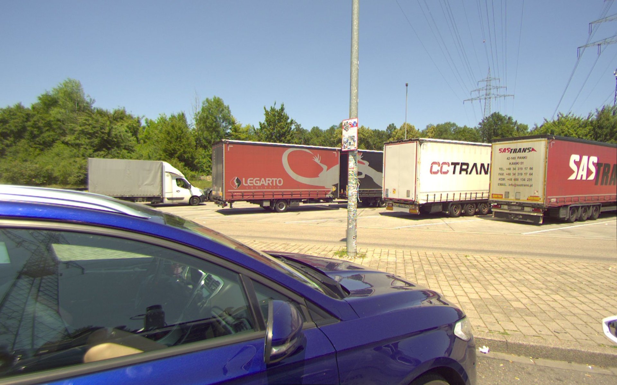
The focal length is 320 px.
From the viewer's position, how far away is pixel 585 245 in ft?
29.9

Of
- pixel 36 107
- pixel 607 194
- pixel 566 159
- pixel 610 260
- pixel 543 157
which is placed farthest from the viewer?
pixel 36 107

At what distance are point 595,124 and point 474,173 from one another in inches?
1207

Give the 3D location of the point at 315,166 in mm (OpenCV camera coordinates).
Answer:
(306, -1764, 20240)

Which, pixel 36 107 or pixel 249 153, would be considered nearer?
pixel 249 153

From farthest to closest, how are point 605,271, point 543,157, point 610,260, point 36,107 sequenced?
point 36,107
point 543,157
point 610,260
point 605,271

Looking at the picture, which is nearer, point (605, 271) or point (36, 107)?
point (605, 271)

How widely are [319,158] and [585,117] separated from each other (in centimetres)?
3608

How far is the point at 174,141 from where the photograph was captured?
121ft

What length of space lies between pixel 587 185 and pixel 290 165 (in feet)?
52.5

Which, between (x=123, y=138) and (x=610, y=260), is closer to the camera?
(x=610, y=260)

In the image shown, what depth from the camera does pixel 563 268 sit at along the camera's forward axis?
18.9 ft

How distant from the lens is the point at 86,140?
35.7 meters

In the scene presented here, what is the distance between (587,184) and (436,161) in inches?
315

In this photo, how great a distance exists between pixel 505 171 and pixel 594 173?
5786 millimetres

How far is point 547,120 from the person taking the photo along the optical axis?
3946cm

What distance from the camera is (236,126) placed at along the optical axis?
42544mm

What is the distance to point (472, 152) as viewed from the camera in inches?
710

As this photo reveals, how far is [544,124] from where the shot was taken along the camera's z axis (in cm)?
3808

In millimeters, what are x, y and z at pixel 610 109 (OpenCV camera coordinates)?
(34813, -9535, 36826)

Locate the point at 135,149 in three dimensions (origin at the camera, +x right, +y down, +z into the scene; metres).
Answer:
(-20.65, -5.09, 37.24)

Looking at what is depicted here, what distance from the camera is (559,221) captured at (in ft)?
49.2

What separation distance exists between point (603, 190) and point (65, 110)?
55336mm
